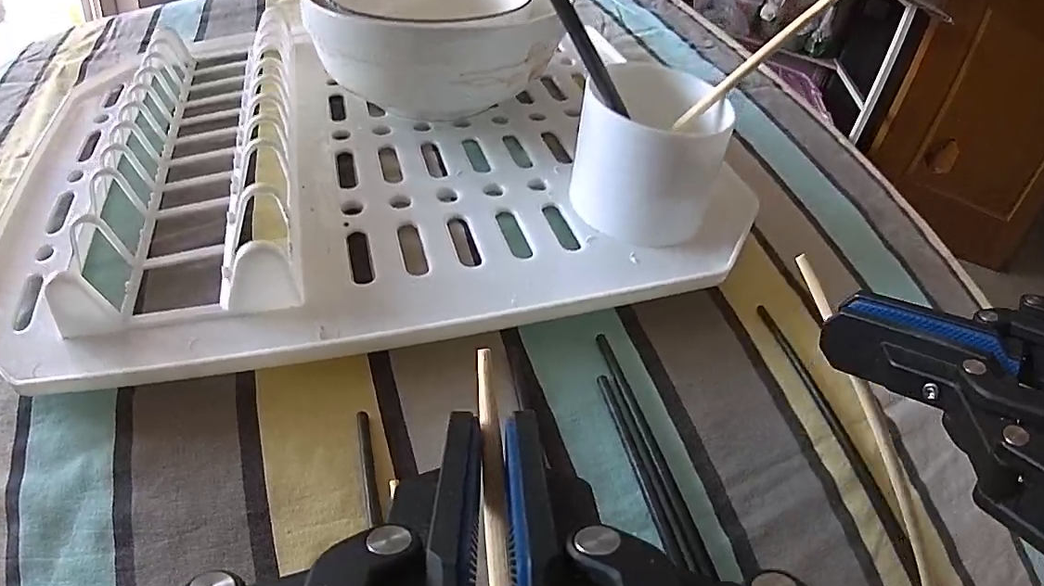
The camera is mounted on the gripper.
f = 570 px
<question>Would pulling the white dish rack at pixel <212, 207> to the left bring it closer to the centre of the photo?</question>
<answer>No</answer>
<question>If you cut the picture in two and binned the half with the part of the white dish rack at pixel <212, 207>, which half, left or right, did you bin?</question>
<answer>Left</answer>
